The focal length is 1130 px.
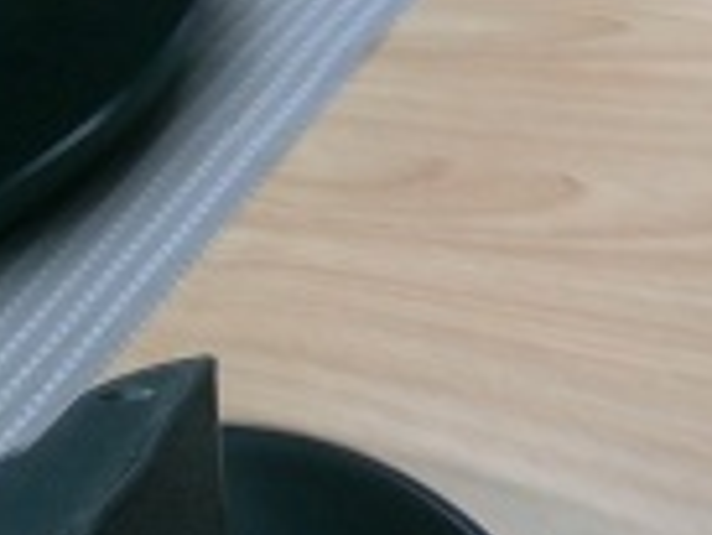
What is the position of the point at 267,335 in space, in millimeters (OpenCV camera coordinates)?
(-21, 17, 282)

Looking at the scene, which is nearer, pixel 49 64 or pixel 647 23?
pixel 647 23

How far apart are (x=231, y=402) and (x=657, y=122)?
0.408ft

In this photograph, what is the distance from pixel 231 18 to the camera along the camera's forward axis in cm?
41.0

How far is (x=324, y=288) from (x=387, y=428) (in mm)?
53

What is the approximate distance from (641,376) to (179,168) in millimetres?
178

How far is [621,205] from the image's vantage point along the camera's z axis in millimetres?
262

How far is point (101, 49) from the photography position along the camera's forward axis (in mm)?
416

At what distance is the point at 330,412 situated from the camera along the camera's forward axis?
0.254m

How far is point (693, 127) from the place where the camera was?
27.1 centimetres

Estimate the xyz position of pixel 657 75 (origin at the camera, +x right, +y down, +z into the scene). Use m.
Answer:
(0.078, -0.050, 0.291)

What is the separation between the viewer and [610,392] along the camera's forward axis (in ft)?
0.739

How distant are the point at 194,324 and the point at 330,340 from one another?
43mm

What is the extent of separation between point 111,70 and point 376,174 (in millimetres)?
134

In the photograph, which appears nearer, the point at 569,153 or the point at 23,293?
the point at 569,153

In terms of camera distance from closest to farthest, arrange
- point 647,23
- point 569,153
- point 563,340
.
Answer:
point 563,340 → point 569,153 → point 647,23

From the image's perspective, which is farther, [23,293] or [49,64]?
[49,64]

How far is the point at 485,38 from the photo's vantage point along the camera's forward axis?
0.335 meters

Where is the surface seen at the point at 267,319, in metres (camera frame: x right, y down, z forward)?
(-0.021, 0.013, 0.286)

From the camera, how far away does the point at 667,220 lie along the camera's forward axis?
9.92 inches

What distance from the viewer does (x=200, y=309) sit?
0.301m

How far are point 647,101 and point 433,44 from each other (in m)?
0.081

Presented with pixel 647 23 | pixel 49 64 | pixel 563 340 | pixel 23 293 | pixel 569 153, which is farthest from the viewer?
pixel 49 64
